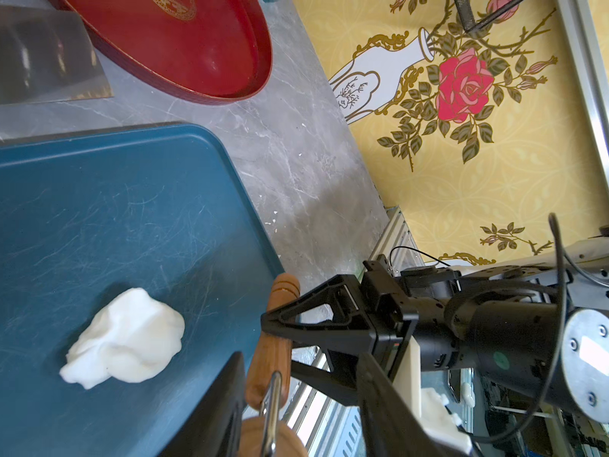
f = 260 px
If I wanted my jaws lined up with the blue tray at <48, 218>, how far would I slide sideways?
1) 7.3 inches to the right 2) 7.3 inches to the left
2)
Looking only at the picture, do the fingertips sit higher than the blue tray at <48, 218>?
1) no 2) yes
1)
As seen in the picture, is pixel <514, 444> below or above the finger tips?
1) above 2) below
2)
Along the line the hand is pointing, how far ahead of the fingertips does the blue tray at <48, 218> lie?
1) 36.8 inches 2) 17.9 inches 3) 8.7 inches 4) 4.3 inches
4)
